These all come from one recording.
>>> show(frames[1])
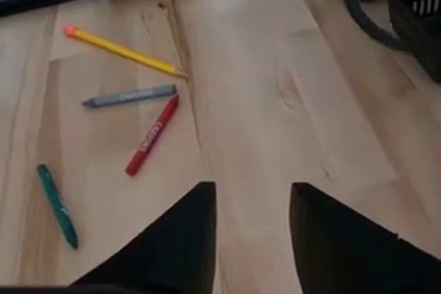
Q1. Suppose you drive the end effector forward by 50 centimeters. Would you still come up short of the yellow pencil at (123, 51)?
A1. No.

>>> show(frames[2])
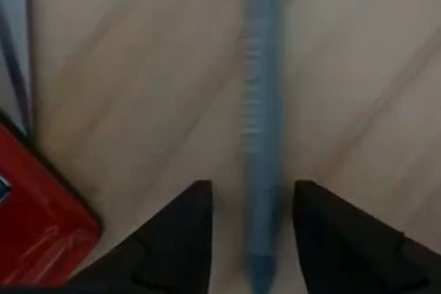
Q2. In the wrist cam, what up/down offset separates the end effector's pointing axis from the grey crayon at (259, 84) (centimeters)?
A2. Up 2.9 centimeters.

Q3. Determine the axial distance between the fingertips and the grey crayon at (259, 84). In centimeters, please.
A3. 0.6 centimeters.

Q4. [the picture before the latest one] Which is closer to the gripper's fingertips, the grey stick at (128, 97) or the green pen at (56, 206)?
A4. The green pen.

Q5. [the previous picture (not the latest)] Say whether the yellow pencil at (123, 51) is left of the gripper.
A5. Yes.

